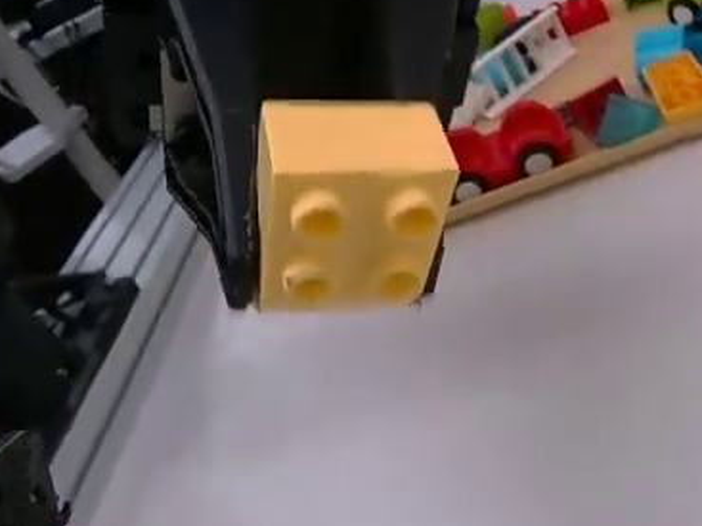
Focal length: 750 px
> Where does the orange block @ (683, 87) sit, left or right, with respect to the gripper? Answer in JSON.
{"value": "right"}
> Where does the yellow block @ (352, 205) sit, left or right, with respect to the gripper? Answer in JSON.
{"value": "left"}
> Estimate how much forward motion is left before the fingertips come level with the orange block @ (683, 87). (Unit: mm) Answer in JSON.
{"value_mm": 362}
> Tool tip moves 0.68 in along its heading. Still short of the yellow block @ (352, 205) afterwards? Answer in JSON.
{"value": true}
